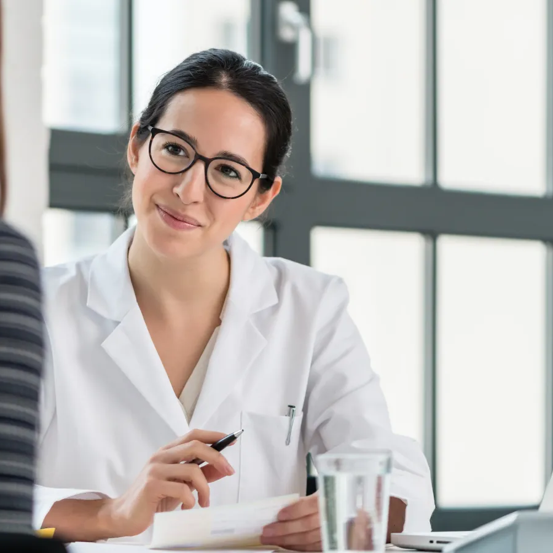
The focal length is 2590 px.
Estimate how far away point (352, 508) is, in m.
2.289
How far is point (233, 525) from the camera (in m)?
2.469
